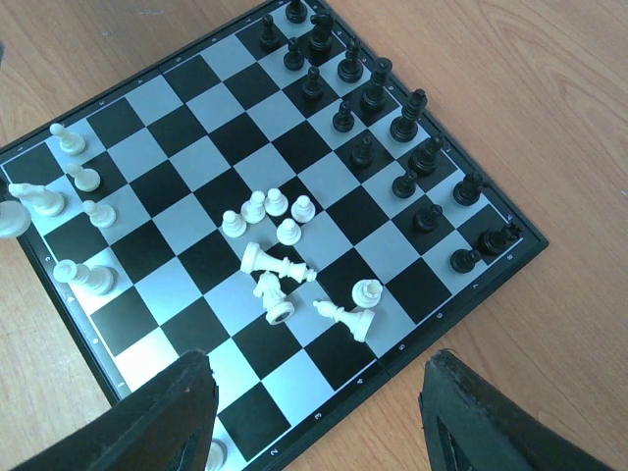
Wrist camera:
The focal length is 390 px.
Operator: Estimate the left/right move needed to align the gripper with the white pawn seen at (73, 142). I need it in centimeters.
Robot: 16.9 centimeters left
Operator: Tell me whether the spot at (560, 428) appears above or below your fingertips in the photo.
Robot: below
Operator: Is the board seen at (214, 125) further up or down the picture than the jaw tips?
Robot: up
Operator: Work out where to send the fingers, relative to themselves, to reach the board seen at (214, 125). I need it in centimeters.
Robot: 7.6 centimeters left / 2.3 centimeters up / 20.9 centimeters forward
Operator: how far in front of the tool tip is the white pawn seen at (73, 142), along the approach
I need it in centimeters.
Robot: 18.7 centimeters
